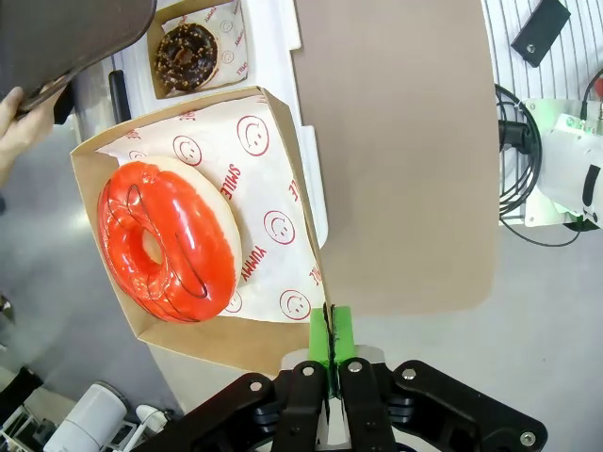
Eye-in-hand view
depth reading for the red donut at (168, 241) - 5.6 inches.
depth reading for point (517, 385) - 47.0 inches.
depth reading for point (198, 379) - 80.3 inches.
depth reading for point (160, 106) - 18.1 inches.
